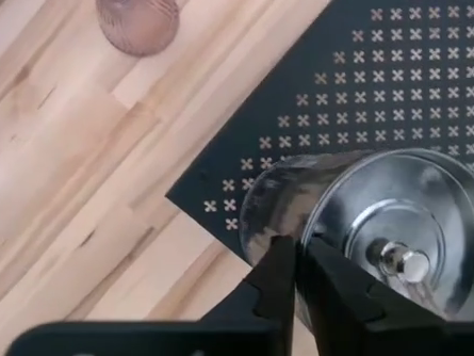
the silvery round holder seen at 403,196 relative offset (hand frame) (centimeters; count right and up and forward as positive): (+3.7, +1.3, +1.8)
